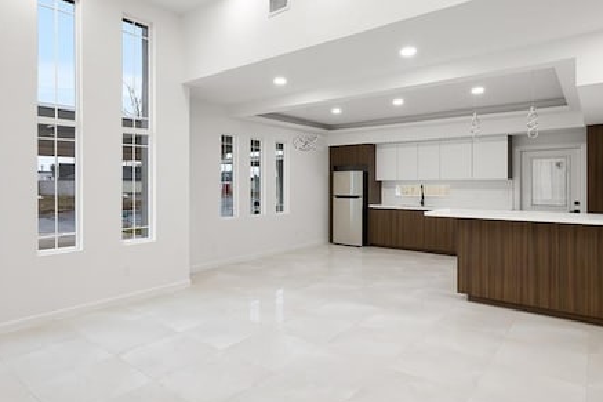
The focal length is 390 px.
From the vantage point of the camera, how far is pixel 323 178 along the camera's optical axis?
9.21 m

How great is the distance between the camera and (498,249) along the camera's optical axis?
4329 mm

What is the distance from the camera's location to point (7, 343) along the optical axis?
3.38 m

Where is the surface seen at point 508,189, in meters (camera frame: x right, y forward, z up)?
(4.08, 7.62, 0.22)

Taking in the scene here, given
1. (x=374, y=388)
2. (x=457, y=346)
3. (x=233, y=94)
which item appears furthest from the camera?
(x=233, y=94)

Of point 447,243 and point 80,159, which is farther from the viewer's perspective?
point 447,243

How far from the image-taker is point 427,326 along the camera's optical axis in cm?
369

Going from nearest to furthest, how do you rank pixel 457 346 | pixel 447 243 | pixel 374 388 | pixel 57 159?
pixel 374 388, pixel 457 346, pixel 57 159, pixel 447 243

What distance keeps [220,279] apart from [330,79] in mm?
3187

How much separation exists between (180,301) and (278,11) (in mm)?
3341

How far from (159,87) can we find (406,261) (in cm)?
496

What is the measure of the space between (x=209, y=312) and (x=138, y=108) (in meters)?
2.59

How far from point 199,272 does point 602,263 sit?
516cm

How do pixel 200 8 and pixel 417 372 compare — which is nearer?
pixel 417 372

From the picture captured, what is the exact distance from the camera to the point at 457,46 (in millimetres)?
3775

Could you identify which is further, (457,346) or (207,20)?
(207,20)

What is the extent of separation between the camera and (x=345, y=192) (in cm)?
902

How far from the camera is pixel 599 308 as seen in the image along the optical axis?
3.71 meters

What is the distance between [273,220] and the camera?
7.82 metres

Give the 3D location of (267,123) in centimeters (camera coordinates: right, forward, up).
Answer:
(-66, 750, 149)

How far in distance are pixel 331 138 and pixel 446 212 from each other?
4.75 metres

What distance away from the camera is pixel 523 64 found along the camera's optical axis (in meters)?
3.79

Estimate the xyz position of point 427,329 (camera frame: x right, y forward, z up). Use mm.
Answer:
(1165, 3618, -1188)
